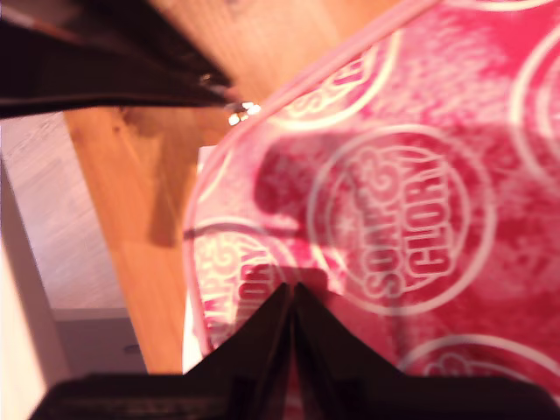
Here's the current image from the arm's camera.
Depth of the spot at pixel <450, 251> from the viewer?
around 0.110 meters

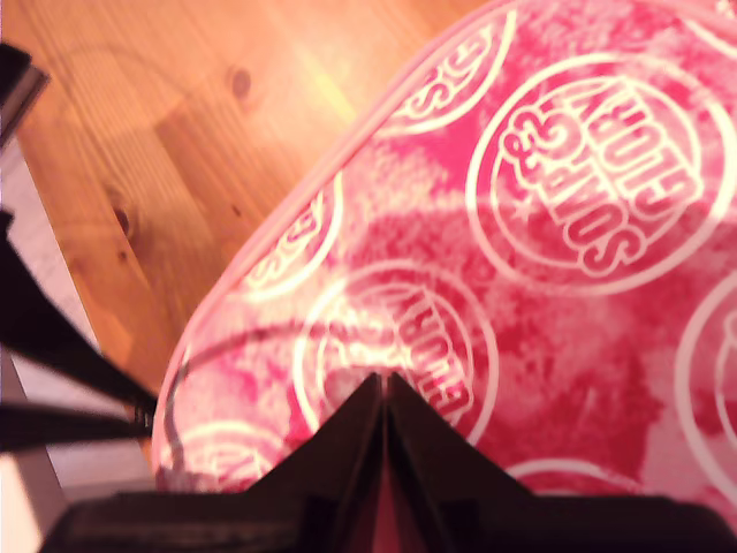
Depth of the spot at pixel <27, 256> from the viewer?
around 0.300 meters

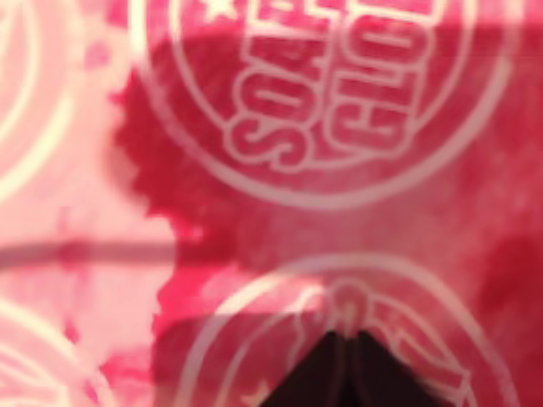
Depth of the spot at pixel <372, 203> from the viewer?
around 0.120 meters

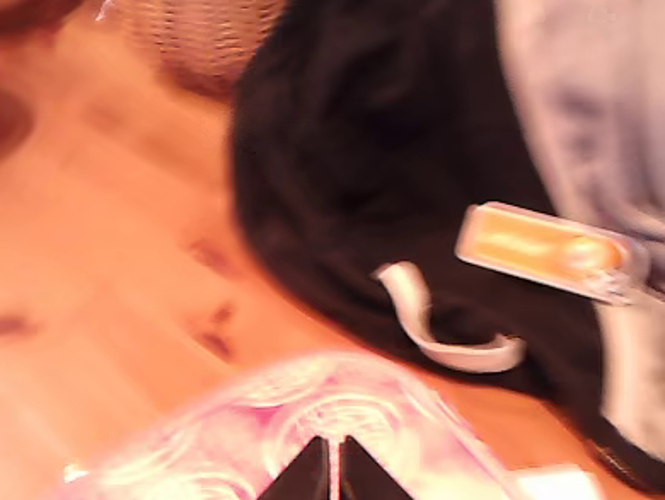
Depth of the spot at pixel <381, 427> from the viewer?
around 0.293 meters

